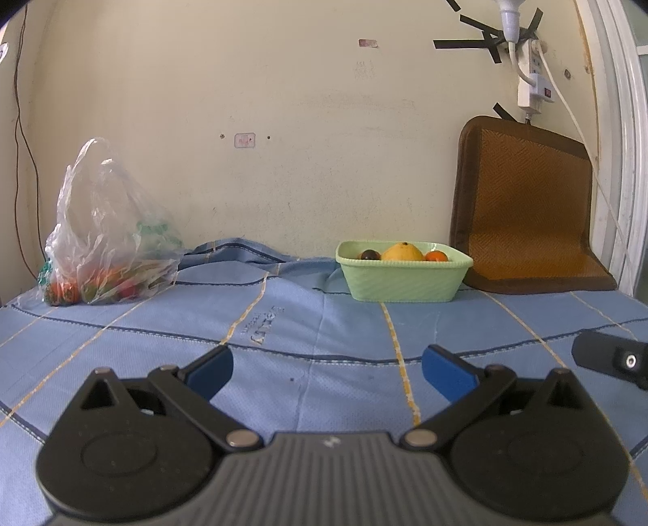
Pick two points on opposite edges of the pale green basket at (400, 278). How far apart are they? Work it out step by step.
Physical size ~ 14.9 cm
Edge pixels: (342, 270), (465, 273)
Apparent size = sqrt((465 - 342)**2 + (273 - 270)**2) = 123 px
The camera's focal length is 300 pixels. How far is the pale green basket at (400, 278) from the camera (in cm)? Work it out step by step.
Distance = focal length * physical size / apparent size = 300 * 14.9 / 123 = 36.3 cm
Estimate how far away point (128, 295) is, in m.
0.35
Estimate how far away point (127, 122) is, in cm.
39.5
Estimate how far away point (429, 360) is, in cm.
12.5
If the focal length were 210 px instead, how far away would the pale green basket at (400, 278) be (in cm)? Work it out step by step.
Distance = focal length * physical size / apparent size = 210 * 14.9 / 123 = 25.4 cm
